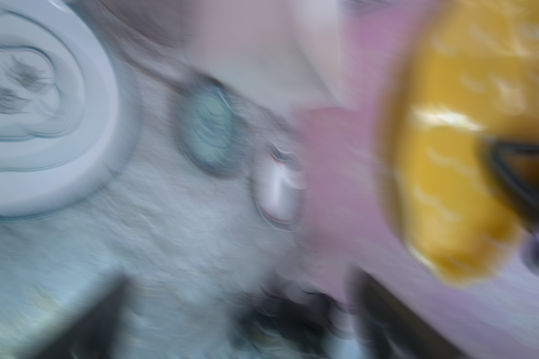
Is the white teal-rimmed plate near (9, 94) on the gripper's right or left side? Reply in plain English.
To grasp the white teal-rimmed plate near (9, 94), the jaws have to slide left.
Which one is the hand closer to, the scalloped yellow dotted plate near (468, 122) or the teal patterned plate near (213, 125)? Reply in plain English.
When the scalloped yellow dotted plate near (468, 122) and the teal patterned plate near (213, 125) are compared by distance to the fingertips, the closer is the scalloped yellow dotted plate.
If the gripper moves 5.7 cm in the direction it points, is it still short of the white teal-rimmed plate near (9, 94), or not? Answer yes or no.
yes
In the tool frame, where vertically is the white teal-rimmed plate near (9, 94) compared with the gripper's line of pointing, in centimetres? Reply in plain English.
Measured in the wrist cam image, the white teal-rimmed plate near (9, 94)'s vertical distance from the end effector's aim line is 4.6 cm up.
